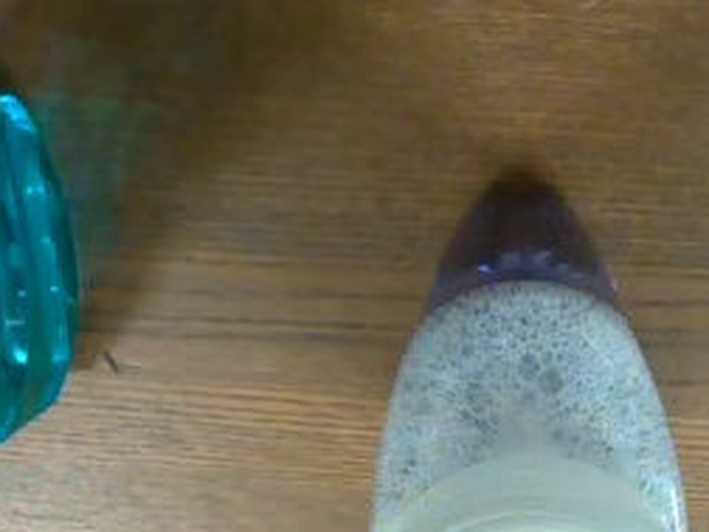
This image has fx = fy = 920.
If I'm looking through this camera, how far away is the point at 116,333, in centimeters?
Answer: 24.5 cm
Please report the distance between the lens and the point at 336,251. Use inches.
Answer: 9.1 in
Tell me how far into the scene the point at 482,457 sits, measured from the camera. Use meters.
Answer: 0.126 m
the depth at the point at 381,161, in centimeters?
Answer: 22.3 cm
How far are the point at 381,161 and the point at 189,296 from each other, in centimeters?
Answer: 5.9 cm
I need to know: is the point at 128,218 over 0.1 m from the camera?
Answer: yep
